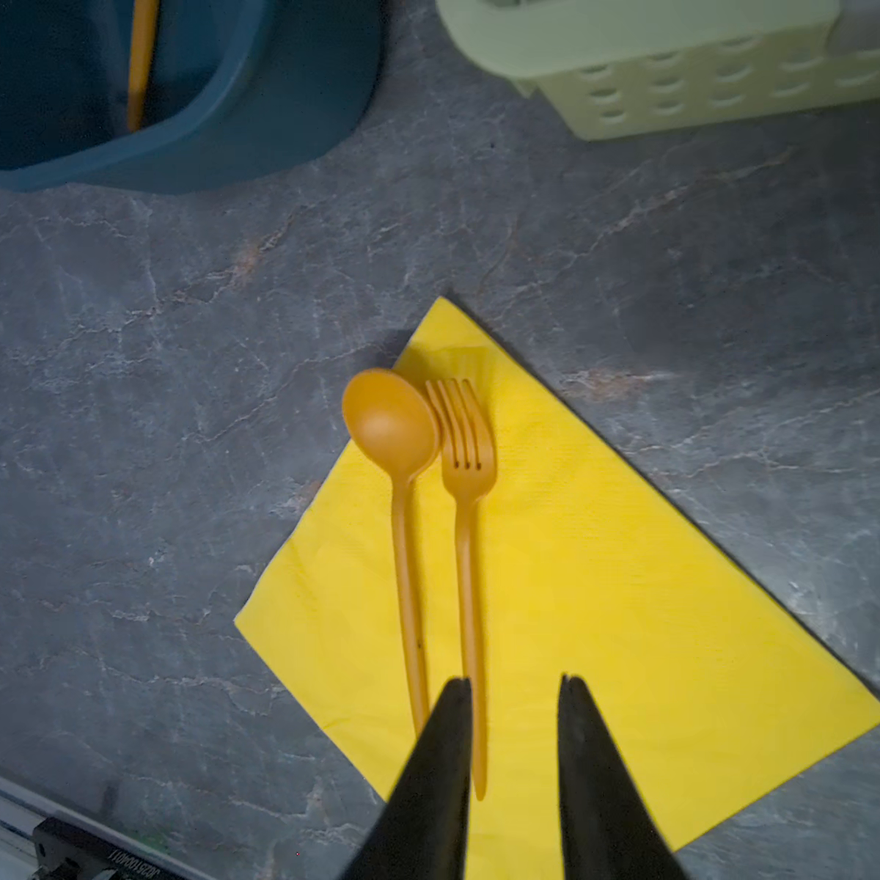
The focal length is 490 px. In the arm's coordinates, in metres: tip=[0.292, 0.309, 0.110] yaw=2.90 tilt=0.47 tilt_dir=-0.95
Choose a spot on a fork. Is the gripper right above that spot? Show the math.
Fork: pixel (468, 444)
Spot straight below the gripper: (507, 705)
Offset right in the picture: about -0.050 m
Offset up in the picture: about 0.027 m
Picture right, in the arm's axes = (cos(yaw), sin(yaw)) = (cos(2.90), sin(2.90)) = (-0.971, 0.239)
Picture up, in the arm's axes = (-sin(yaw), cos(yaw)) = (-0.239, -0.971)
Move = offset right * picture right + offset up * picture up = -0.050 * (-0.971, 0.239) + 0.027 * (-0.239, -0.971) = (0.042, -0.038) m
Target = tip + move = (0.292, 0.309) + (0.042, -0.038) = (0.334, 0.271) m
Distance to move = sqrt(0.042^2 + (-0.038)^2) = 0.057 m
Lined up (within 0.02 m)? 0.057 >= 0.02, so no
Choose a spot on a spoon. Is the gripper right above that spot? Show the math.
Spoon: pixel (390, 419)
Spot straight below the gripper: (507, 705)
Offset right in the picture: about -0.078 m
Offset up in the picture: about 0.035 m
Picture right, in the arm's axes = (cos(yaw), sin(yaw)) = (cos(2.90), sin(2.90)) = (-0.971, 0.239)
Picture up, in the arm's axes = (-sin(yaw), cos(yaw)) = (-0.239, -0.971)
Move = offset right * picture right + offset up * picture up = -0.078 * (-0.971, 0.239) + 0.035 * (-0.239, -0.971) = (0.067, -0.053) m
Target = tip + move = (0.292, 0.309) + (0.067, -0.053) = (0.359, 0.256) m
Distance to move = sqrt(0.067^2 + (-0.053)^2) = 0.085 m
Lined up (within 0.02 m)? 0.085 >= 0.02, so no
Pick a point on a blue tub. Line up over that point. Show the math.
Blue tub: pixel (263, 75)
Spot straight below the gripper: (507, 705)
Offset right in the picture: about -0.084 m
Offset up in the picture: about 0.131 m
Picture right, in the arm's axes = (cos(yaw), sin(yaw)) = (cos(2.90), sin(2.90)) = (-0.971, 0.239)
Picture up, in the arm's axes = (-sin(yaw), cos(yaw)) = (-0.239, -0.971)
Move = offset right * picture right + offset up * picture up = -0.084 * (-0.971, 0.239) + 0.131 * (-0.239, -0.971) = (0.050, -0.147) m
Target = tip + move = (0.292, 0.309) + (0.050, -0.147) = (0.342, 0.162) m
Distance to move = sqrt(0.050^2 + (-0.147)^2) = 0.155 m
Lined up before moving (within 0.02 m)? 0.155 >= 0.02, so no
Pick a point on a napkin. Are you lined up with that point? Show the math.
Napkin: pixel (615, 600)
Spot straight below the gripper: (507, 705)
Offset right in the picture: about 0.007 m
Offset up in the picture: about -0.027 m, ignoring height (the point only appears above the landing spot because of the viewpoint)
Picture right, in the arm's axes = (cos(yaw), sin(yaw)) = (cos(2.90), sin(2.90)) = (-0.971, 0.239)
Picture up, in the arm's axes = (-sin(yaw), cos(yaw)) = (-0.239, -0.971)
Move = offset right * picture right + offset up * picture up = 0.007 * (-0.971, 0.239) + (-0.027) * (-0.239, -0.971) = (0.000, 0.028) m
Target = tip + move = (0.292, 0.309) + (0.000, 0.028) = (0.292, 0.337) m
Distance to move = sqrt(0.000^2 + 0.028^2) = 0.028 m
Lined up (within 0.02 m)? 0.028 >= 0.02, so no
